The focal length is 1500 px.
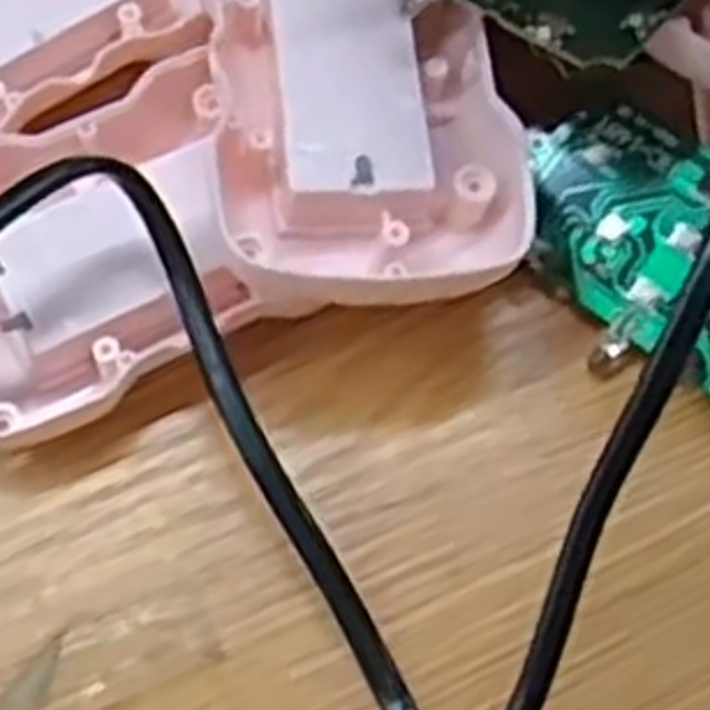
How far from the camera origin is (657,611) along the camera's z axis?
26.3 cm

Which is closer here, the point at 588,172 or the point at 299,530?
the point at 299,530

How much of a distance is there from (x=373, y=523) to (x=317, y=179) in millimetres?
62

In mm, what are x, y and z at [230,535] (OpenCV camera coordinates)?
(-21, 31, 261)

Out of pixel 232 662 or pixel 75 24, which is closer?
pixel 232 662

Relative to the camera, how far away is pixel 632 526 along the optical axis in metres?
0.272

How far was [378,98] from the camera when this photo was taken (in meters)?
0.259

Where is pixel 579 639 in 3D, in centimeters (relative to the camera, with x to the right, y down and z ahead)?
(3.9, 4.9, 26.1)

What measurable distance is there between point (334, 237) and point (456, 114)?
0.035 metres

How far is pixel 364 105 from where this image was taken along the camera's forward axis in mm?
259

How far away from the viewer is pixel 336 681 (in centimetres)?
25.3

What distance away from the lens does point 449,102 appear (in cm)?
27.3

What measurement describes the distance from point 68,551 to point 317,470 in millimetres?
45

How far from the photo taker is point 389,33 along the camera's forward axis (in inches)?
10.36

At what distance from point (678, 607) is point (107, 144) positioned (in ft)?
0.431

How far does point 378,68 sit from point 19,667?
4.65 inches

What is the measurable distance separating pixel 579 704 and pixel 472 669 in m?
0.019

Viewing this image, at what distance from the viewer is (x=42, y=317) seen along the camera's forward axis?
0.260 metres

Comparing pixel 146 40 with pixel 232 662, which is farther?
pixel 146 40

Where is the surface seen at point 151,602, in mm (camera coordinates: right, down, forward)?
(-34, 41, 257)

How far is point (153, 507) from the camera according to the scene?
0.263m
